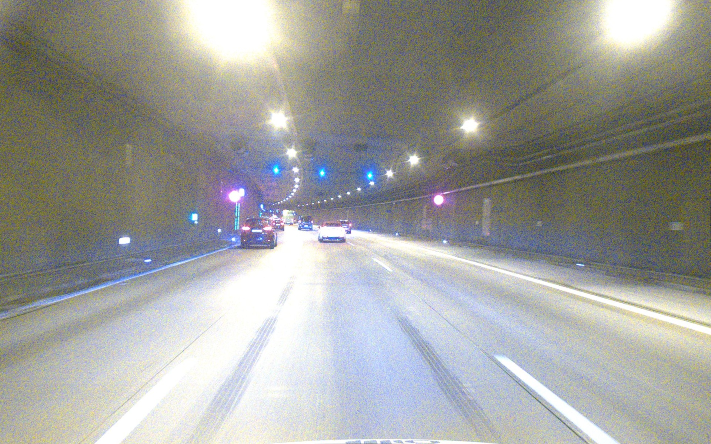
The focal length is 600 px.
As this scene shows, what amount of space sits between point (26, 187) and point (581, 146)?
57.4 ft

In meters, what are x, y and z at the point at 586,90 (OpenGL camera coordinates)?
(5.88, 3.19, -15.62)

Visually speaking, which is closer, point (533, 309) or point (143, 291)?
point (533, 309)

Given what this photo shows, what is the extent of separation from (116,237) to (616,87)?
49.9ft

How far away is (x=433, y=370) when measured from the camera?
6.18 metres

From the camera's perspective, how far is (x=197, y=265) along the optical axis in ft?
65.7

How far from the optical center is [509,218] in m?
30.6

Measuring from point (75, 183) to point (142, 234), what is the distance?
6.30 metres

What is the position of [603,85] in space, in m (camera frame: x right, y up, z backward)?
(6.02, 3.14, -14.84)

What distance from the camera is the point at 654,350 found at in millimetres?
7293

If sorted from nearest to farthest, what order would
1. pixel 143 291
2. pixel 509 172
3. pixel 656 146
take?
pixel 143 291
pixel 656 146
pixel 509 172

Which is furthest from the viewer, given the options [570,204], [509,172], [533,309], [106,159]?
[509,172]

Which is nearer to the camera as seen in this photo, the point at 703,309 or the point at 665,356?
the point at 665,356

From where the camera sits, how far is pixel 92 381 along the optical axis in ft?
18.4

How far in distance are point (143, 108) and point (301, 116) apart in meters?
5.45

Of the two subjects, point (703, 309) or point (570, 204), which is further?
point (570, 204)

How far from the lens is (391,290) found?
44.3 ft

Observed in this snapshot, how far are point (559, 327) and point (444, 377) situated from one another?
11.8 ft

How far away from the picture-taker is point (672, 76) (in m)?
13.8

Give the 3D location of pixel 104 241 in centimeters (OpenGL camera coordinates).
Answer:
(-772, -67, -1797)

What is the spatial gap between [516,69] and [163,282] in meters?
9.67

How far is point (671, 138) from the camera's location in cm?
1664

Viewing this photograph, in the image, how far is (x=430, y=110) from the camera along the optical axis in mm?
19548
